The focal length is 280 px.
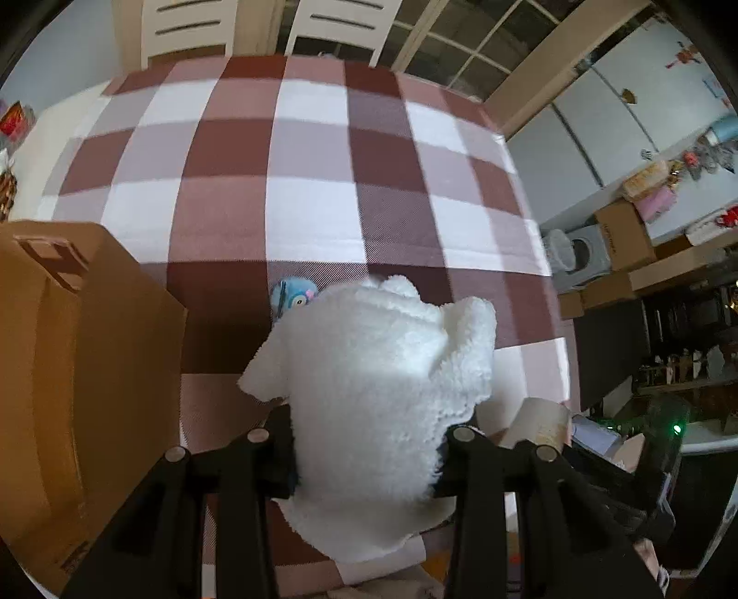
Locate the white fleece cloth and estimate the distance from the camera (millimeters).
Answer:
[383, 383], 84 millimeters

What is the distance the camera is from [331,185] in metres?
0.308

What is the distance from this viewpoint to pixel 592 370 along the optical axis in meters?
1.509

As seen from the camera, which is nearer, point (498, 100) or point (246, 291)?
point (246, 291)

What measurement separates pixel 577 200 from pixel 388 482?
4.983 feet

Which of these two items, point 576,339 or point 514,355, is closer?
point 514,355

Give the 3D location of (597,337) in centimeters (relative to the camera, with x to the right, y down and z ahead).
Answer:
(172.4, 21.1, 153.4)

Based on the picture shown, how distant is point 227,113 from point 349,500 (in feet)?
1.400

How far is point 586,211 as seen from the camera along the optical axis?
1.067m

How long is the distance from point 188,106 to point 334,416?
44.2 cm

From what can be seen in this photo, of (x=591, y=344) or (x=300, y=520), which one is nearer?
(x=300, y=520)

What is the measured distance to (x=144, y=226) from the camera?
230 mm

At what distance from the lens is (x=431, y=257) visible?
0.329 m

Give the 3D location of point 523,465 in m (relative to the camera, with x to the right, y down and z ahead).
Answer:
(0.050, 0.049, 0.068)

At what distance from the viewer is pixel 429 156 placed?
37.1cm

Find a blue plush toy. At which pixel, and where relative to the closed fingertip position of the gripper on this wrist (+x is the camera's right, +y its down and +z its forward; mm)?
[293,295], offset (-59, -47, 113)

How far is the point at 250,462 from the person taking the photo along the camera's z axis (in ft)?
0.217

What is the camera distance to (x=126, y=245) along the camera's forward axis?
0.722ft

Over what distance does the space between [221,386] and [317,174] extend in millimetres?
253

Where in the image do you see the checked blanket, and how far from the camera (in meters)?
(314, 221), 0.292 meters

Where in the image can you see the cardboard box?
[69, 369]
